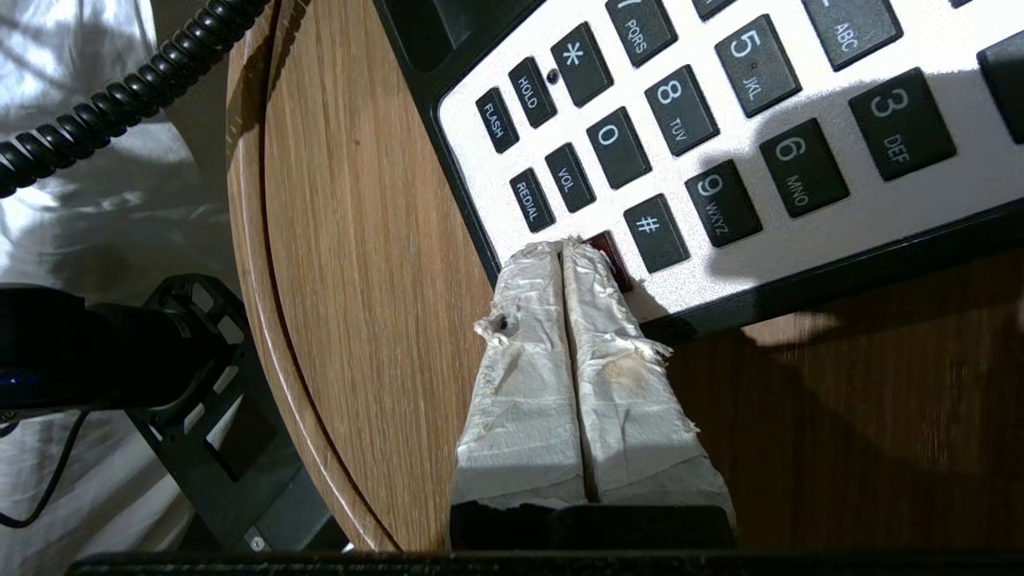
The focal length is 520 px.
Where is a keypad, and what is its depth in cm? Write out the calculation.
Pixel: (898, 114)
Edge pixels: (883, 82), (921, 168)
Size in the image = sqrt((921 - 883)^2 + (168 - 82)^2) = 94 px
True size ≈ 1.5 cm
Distance from the camera = focal length * true size / size in the image = 520 * 1.5 / 94 = 8.3 cm
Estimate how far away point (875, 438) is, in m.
0.130
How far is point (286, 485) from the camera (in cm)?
42.8
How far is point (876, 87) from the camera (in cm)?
8.1
